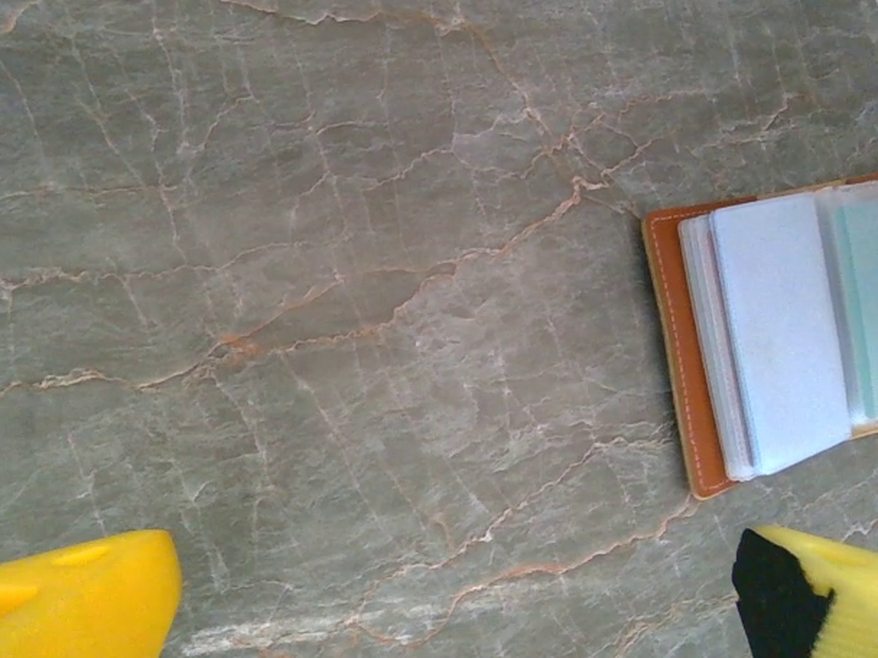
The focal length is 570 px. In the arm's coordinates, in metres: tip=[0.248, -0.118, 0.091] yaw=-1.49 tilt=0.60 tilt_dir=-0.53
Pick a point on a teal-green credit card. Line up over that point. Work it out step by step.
Teal-green credit card: at (877, 303)
Spot straight below the gripper: (358, 472)
Error right in the picture ≈ 0.204 m
Error up in the picture ≈ 0.053 m
Picture right, in the arm's axes = (cos(yaw), sin(yaw)) = (cos(-1.49), sin(-1.49)) = (0.081, -0.997)
Picture up, in the arm's axes = (-sin(yaw), cos(yaw)) = (0.997, 0.081)
Move = error right · picture right + error up · picture up = 0.204 · (0.081, -0.997) + 0.053 · (0.997, 0.081) = (0.069, -0.199) m
Goal = tip + move = (0.248, -0.118) + (0.069, -0.199) = (0.317, -0.317) m
Distance to move = √(0.069² + (-0.199)²) = 0.211 m
Lined up before moving (within 0.02 m)? 0.211 ≥ 0.02, so no
